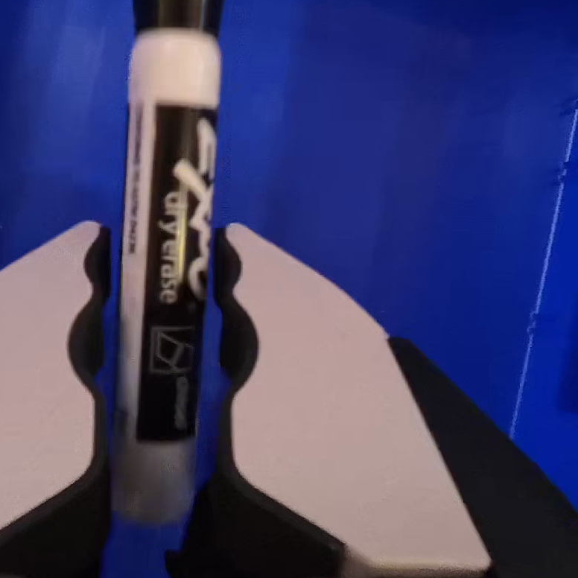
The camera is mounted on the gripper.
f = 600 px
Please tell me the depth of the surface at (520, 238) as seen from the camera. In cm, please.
20.0
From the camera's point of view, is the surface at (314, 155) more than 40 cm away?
No
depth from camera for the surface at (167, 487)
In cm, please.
10.8
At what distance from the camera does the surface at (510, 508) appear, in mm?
77
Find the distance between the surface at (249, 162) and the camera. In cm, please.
17.8
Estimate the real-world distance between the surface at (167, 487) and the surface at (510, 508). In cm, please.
5.7
